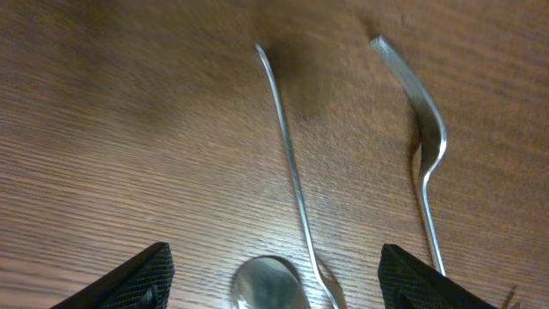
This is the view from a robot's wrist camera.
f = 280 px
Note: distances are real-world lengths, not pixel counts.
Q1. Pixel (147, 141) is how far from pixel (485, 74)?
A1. 17.9cm

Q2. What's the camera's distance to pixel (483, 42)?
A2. 14.8cm

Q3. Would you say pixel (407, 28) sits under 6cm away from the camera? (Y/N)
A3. N

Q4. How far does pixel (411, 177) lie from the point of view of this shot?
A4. 15.6cm

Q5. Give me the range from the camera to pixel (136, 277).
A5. 7.2cm

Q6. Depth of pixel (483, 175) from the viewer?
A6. 16.2cm

